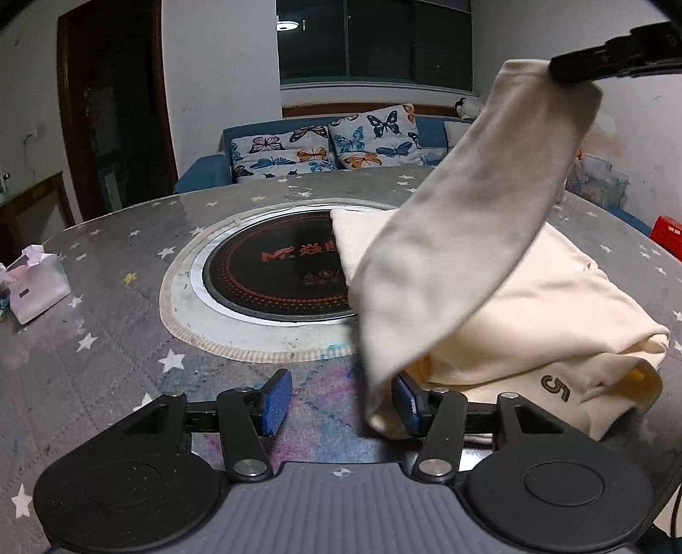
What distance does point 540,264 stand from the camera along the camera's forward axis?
278 millimetres

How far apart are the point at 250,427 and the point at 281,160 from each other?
1.886 m

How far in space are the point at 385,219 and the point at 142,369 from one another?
301 millimetres

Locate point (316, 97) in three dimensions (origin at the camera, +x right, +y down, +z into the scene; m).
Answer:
(-0.211, -1.641, 2.196)

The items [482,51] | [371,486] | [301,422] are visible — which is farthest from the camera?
[482,51]

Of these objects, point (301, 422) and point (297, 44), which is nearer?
point (301, 422)

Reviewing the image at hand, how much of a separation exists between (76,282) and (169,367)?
0.252 metres

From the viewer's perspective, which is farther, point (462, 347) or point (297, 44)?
point (297, 44)

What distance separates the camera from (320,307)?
249 mm

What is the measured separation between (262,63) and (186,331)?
2151 mm

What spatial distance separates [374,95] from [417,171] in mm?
2266

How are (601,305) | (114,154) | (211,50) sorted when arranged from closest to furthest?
(601,305) < (211,50) < (114,154)

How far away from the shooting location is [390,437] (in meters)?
0.148

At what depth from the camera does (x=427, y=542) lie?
0.039 m

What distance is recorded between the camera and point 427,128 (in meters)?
2.014

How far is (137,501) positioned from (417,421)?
3.38 inches

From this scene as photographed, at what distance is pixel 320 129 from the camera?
1818 millimetres

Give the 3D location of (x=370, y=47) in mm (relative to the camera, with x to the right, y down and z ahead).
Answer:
(254, -2348, 2246)

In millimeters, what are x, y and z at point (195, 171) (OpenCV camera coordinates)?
(-728, -636, 1357)

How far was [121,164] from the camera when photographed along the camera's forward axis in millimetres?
2730

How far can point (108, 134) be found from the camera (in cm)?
256.8

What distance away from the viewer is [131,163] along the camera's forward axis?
277.5 cm

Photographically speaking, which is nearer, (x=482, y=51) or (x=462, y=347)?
(x=462, y=347)
